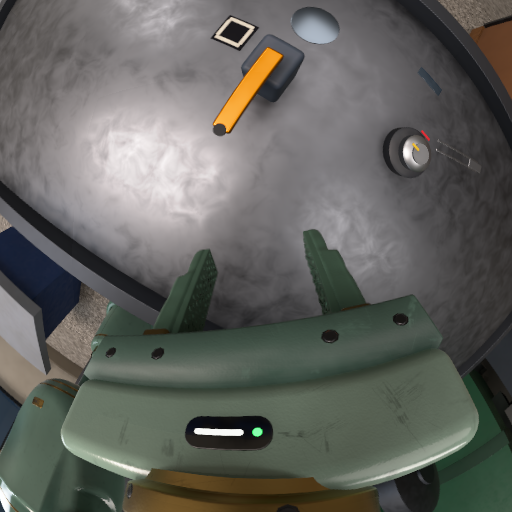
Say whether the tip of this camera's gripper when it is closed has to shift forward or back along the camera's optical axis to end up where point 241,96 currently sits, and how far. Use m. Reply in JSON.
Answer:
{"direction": "forward", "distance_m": 0.104}

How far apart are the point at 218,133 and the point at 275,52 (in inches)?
5.54

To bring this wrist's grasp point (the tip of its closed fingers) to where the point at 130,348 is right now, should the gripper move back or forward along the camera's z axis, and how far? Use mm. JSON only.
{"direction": "back", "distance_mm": 87}

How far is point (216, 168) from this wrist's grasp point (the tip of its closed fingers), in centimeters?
34.2

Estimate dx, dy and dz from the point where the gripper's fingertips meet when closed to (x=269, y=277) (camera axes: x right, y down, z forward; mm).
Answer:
(30, 52, 392)

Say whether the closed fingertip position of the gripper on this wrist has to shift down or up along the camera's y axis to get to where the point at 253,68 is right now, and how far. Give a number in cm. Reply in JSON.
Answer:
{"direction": "up", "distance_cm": 24.4}

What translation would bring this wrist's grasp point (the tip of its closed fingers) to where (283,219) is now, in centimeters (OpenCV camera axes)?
(5.6, -7.4, 32.9)

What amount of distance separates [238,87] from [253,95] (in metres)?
0.023

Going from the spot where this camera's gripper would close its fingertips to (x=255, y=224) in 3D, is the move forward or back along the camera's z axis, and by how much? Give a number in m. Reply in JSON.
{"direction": "forward", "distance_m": 0.336}

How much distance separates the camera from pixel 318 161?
426 mm

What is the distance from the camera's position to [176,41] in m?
0.312

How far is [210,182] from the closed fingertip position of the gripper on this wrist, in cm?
34.4

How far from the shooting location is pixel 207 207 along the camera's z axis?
1.553 feet

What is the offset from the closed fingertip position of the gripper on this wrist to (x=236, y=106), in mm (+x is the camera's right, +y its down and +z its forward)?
(-27, -194, 110)

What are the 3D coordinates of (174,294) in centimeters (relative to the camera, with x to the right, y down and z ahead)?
(-4.1, 1.9, 11.2)

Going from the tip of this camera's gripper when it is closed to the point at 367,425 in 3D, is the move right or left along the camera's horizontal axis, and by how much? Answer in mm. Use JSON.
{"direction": "right", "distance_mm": 20}

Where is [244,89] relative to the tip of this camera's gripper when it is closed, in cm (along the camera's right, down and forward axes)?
(-1.7, -21.6, 9.9)

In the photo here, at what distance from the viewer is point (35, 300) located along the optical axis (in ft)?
3.239

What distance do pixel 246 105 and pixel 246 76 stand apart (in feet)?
0.139

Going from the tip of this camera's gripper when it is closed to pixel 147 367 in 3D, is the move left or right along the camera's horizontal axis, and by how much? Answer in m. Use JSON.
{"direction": "left", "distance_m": 0.033}
